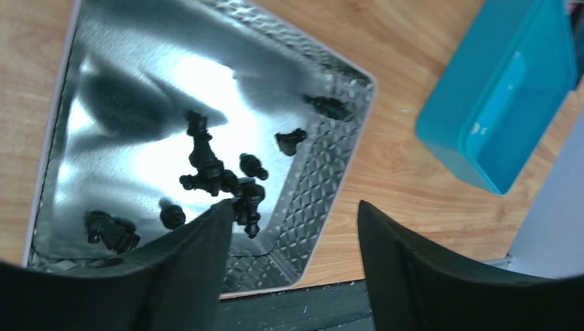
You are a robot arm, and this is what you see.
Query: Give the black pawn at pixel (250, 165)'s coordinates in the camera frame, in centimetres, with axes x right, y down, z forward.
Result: (-3.5, -0.2, 22.3)
